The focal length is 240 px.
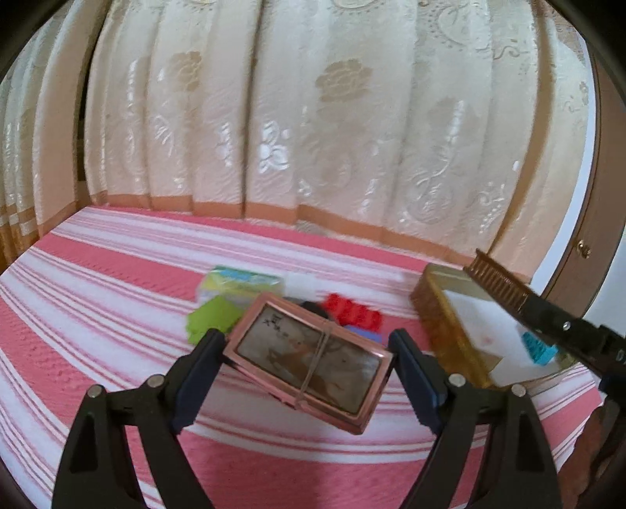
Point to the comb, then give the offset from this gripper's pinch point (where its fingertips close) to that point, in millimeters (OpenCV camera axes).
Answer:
(497, 282), offset (146, -24, 9)

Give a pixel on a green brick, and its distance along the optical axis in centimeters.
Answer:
[211, 317], 17.5 centimeters

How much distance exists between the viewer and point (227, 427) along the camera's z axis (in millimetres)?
133

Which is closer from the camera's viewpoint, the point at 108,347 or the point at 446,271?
the point at 108,347

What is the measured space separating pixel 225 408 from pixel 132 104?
1.522 feet

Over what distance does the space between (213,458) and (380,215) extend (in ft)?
1.301

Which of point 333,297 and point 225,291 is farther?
point 333,297

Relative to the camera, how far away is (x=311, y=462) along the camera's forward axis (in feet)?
0.401

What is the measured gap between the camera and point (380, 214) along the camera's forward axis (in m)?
0.387

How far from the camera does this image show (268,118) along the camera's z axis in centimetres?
28.4

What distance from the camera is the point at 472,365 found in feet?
0.528

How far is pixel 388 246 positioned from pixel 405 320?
0.198 meters

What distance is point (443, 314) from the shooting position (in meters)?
0.224

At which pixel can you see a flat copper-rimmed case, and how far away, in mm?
(309,356), 99 mm

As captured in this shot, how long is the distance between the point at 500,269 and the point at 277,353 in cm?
16.9

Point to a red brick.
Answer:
[354, 313]

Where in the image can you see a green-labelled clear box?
[239, 282]

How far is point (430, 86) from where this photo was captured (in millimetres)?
260

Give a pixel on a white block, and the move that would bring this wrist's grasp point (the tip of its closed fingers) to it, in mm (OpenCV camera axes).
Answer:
(301,282), offset (-4, -19, 127)

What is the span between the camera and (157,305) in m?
0.208

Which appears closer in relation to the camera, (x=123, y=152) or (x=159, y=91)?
(x=159, y=91)

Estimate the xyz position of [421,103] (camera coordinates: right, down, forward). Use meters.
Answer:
(0.185, -0.263, 0.282)

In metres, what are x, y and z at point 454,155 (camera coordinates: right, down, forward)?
(0.247, -0.188, 0.311)
